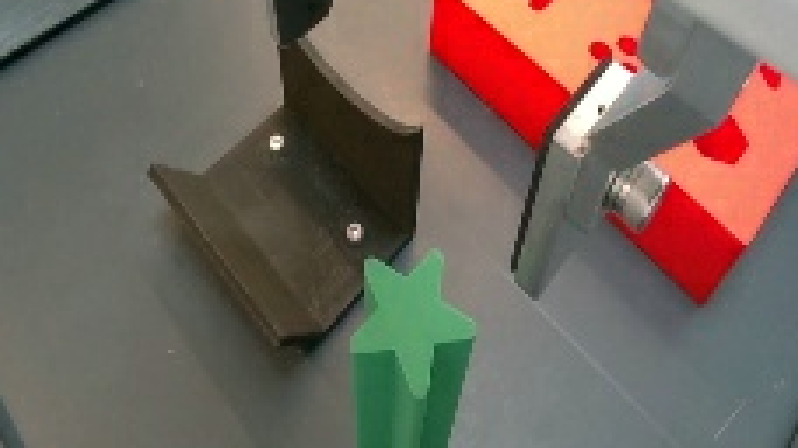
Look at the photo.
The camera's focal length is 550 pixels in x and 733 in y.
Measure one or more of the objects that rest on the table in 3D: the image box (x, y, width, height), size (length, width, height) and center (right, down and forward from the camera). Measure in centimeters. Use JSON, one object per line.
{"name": "black plastic bracket", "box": [150, 42, 274, 304], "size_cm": [11.8, 10.7, 5.9], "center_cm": [-6.7, -1.4, 31.9]}

